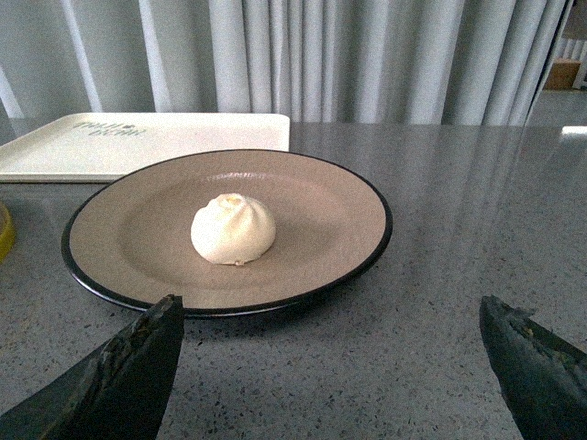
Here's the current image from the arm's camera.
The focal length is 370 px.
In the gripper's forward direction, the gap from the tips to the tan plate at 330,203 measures 8 inches.
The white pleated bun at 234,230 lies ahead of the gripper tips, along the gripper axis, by 5 inches.
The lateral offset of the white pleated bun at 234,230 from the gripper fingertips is 2 inches left.
